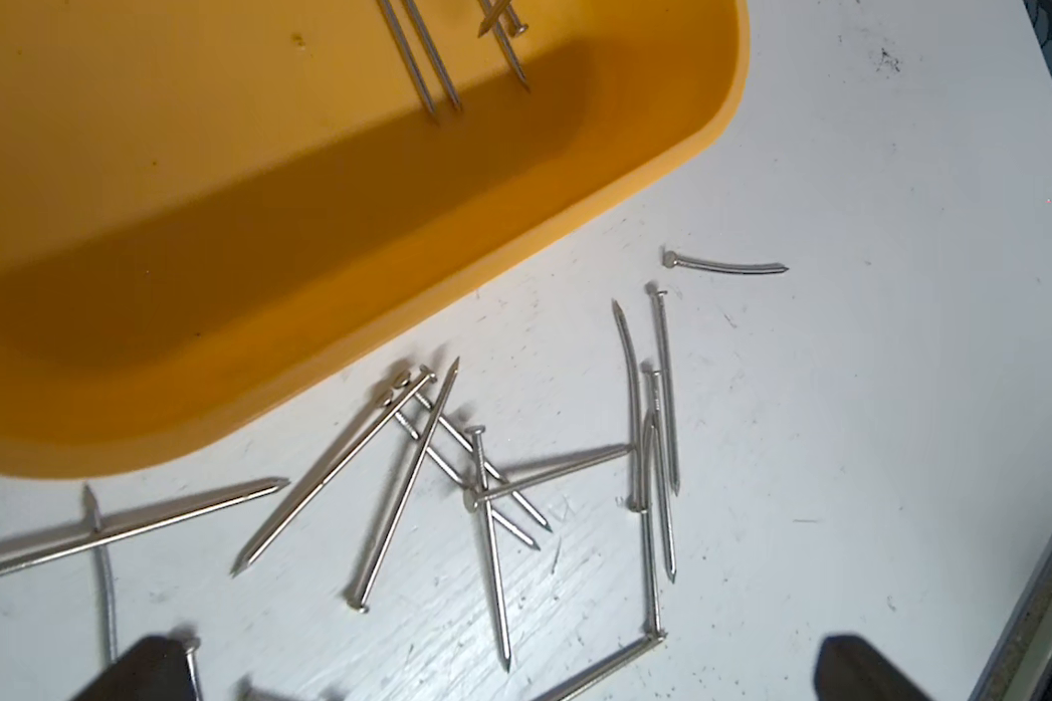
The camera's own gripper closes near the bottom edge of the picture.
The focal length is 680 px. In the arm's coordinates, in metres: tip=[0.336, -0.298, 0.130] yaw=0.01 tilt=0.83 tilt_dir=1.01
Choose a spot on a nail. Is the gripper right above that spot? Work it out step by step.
Nail: pixel (255, 489)
Where the gripper would land: (305, 545)
Offset right in the picture ~ -0.015 m
Offset up in the picture ~ 0.015 m
Picture right, in the arm's axes = (cos(yaw), sin(yaw)) = (cos(0.01), sin(0.01)) = (1.000, 0.010)
Picture up, in the arm's axes = (-sin(yaw), cos(yaw)) = (-0.010, 1.000)
Move = offset right * picture right + offset up * picture up = -0.015 * (1.000, 0.010) + 0.015 * (-0.010, 1.000) = (-0.015, 0.015) m
Target = tip + move = (0.336, -0.298) + (-0.015, 0.015) = (0.321, -0.283) m
Distance to move = sqrt((-0.015)**2 + 0.015**2) = 0.021 m
Lined up (within 0.02 m)? 0.021 >= 0.02, so no
